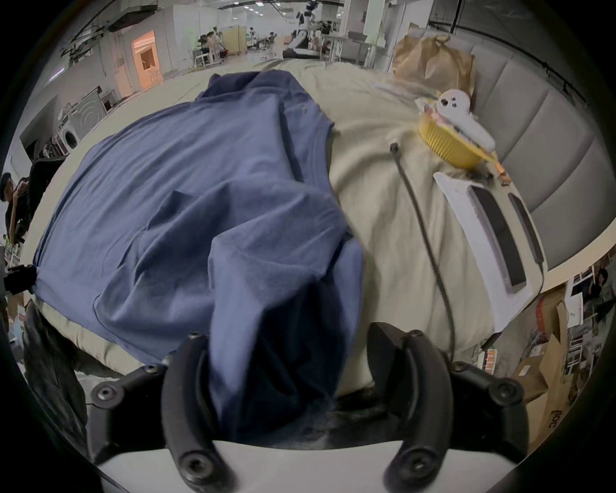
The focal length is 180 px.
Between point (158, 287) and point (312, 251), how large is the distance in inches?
4.89

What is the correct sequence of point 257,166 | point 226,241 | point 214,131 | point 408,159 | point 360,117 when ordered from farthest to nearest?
1. point 360,117
2. point 214,131
3. point 408,159
4. point 257,166
5. point 226,241

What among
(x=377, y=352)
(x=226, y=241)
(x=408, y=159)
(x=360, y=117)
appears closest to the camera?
(x=377, y=352)

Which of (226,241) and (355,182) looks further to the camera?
(355,182)

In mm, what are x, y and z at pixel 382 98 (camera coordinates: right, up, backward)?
(181, 359, -321)

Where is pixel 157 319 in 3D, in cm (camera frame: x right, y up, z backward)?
(-11.2, -5.4, -9.8)

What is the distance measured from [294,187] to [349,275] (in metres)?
0.070

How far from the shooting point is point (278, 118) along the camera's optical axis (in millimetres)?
229

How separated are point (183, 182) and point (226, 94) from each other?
0.230 metres

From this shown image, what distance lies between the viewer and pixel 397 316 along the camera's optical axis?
12.8 cm

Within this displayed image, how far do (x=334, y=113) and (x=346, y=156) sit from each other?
135 millimetres

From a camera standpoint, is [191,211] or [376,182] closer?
[191,211]

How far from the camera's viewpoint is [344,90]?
327 millimetres

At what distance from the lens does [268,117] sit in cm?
23.1

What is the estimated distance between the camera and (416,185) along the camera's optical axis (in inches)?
7.49

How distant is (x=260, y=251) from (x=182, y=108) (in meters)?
0.484

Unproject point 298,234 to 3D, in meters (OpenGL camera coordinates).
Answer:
(-0.006, 0.008, -0.112)

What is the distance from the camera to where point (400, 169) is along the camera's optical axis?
202 mm

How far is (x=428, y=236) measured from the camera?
160mm

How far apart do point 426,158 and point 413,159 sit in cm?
3.2

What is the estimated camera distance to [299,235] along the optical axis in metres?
0.112

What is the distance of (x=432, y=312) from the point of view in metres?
0.129

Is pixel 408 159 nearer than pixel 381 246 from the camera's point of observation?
No
